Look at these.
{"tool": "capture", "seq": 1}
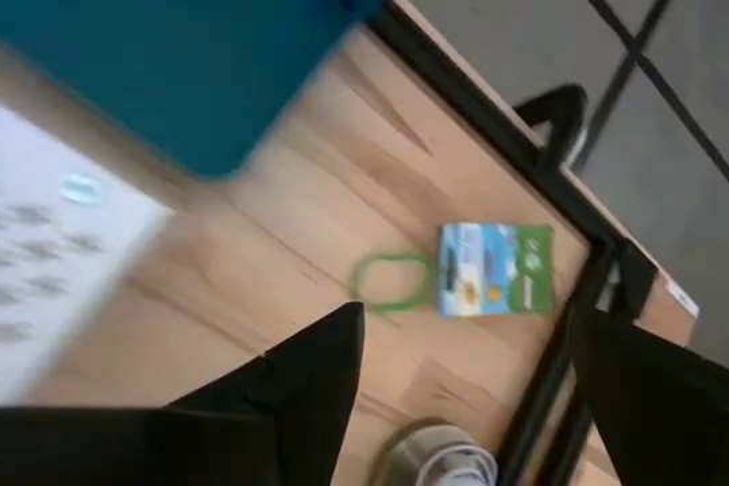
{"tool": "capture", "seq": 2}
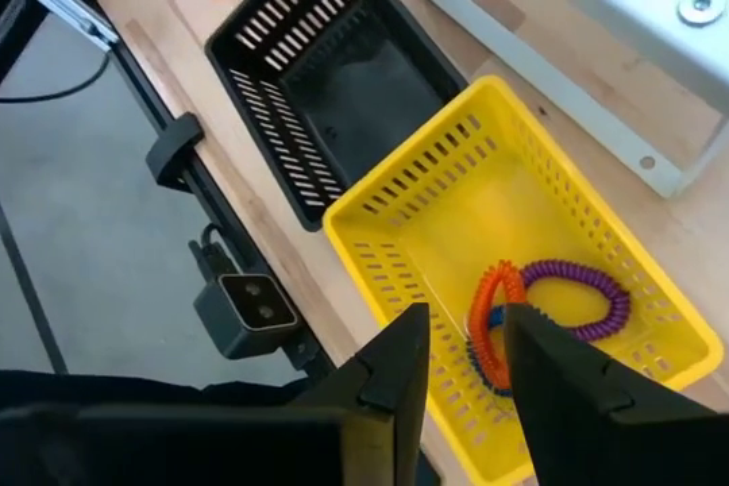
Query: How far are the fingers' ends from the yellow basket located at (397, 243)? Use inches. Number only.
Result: 6.4
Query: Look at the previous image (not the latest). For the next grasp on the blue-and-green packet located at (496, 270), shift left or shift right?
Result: right
